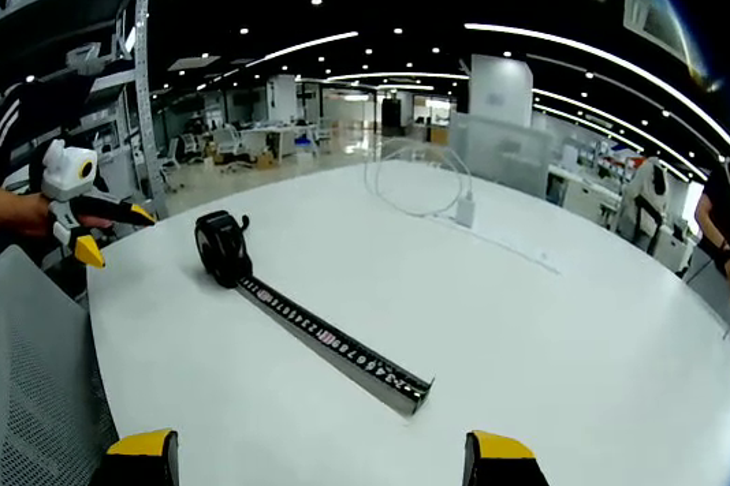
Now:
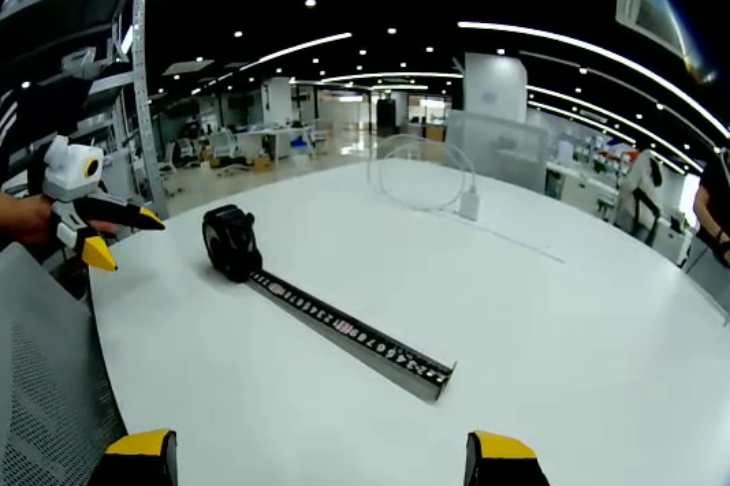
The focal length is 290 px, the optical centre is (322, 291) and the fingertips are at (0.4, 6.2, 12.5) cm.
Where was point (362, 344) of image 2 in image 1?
[343, 355]
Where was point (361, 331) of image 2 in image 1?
[343, 342]
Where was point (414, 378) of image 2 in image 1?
[392, 392]
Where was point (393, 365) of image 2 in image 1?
[371, 377]
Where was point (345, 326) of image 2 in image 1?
[327, 337]
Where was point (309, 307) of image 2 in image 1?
[295, 316]
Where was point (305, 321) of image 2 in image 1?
[290, 329]
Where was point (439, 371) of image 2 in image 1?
[417, 386]
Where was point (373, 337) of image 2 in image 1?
[354, 349]
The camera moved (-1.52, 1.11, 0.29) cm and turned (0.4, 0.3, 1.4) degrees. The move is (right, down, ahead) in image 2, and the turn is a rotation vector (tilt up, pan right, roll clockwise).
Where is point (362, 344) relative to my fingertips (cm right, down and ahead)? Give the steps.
Match in image 1: (343, 355)
Lens distortion: small
Without the rotation = (343, 355) rotated by (-0.4, -0.3, -1.4) degrees = (343, 357)
Parallax in x = 343 − 362 = -19 px
Pixels from centre = 343 − 322 = 21 px
Depth = (focal length × move right − pixels from centre × move ahead) ÷ parallax = (290 × (-1.52) − 21 × 0.29) ÷ (-19) = (-440.8 − 6.09) ÷ (-19) = -446.89 ÷ (-19) = 23.5 cm
Right of the camera = (x − centre x) × depth ÷ focal length = (362 − 322) × 23.5 ÷ 290 = 3.2 cm
Down from the camera = (y − centre y) × depth ÷ focal length = (344 − 291) × 23.5 ÷ 290 = 4.3 cm
From the fingertips = (right, down, depth) − fingertips = (3.2, 4.3, 23.5) − (0.4, 6.2, 12.5) = (2.8, -1.9, 11.0) cm
Would the fingertips close on that exact spot? no
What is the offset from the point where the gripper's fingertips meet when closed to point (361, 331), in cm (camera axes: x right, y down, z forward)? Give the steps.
Match in image 1: (343, 342)
Lens distortion: small
Without the rotation = (343, 342) rotated by (-0.4, -0.3, -1.4) degrees = (343, 344)
Parallax in x = 343 − 361 = -18 px
Pixels from centre = 343 − 322 = 21 px
Depth = (focal length × move right − pixels from centre × move ahead) ÷ parallax = (290 × (-1.52) − 21 × 0.29) ÷ (-18) = (-440.8 − 6.09) ÷ (-18) = -446.89 ÷ (-18) = 24.8 cm
Right of the camera = (x − centre x) × depth ÷ focal length = (361 − 322) × 24.8 ÷ 290 = 3.3 cm
Down from the camera = (y − centre y) × depth ÷ focal length = (331 − 291) × 24.8 ÷ 290 = 3.4 cm
From the fingertips = (right, down, depth) − fingertips = (3.3, 3.4, 24.8) − (0.4, 6.2, 12.5) = (2.9, -2.8, 12.3) cm
Would the fingertips close on that exact spot? no
